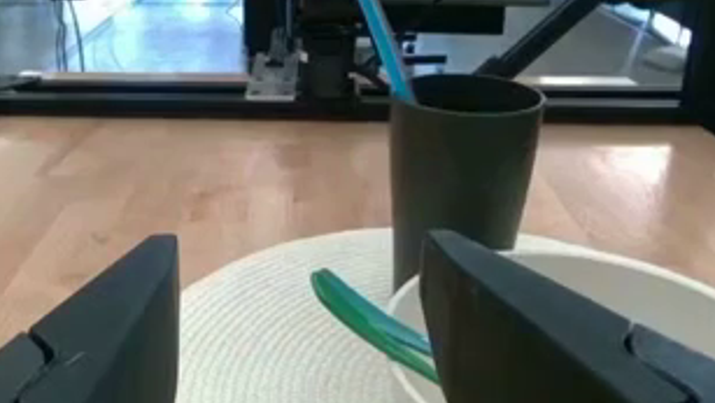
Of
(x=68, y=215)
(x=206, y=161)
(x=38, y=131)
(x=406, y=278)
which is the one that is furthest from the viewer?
(x=38, y=131)

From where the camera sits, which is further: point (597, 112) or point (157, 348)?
point (597, 112)

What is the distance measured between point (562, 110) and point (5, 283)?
21.59 inches

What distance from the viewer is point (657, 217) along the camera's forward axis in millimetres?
589

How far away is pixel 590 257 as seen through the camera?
0.369m

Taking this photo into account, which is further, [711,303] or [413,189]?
[413,189]

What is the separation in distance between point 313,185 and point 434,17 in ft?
1.832

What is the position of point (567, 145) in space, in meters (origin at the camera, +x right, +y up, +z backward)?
(0.185, 0.052, -0.722)

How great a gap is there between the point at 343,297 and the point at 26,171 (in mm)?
427

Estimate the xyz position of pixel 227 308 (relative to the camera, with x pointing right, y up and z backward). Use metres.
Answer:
(-0.076, -0.062, -0.437)

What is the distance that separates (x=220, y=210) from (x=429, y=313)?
0.467m

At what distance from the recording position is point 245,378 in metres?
0.383

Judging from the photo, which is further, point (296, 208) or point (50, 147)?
point (50, 147)

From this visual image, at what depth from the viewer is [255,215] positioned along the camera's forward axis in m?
0.557

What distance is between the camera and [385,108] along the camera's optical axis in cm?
75.8

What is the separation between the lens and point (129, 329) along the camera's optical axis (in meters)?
0.074

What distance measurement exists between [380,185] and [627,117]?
0.982ft

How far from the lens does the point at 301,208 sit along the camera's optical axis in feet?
1.867

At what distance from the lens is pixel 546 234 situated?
55.6 centimetres

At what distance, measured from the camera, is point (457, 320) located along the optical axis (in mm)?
98

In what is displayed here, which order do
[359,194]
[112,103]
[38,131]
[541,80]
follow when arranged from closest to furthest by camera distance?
[359,194]
[38,131]
[112,103]
[541,80]

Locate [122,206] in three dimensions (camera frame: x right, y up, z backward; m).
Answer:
(-0.179, -0.004, -0.556)

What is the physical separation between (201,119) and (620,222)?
0.391m
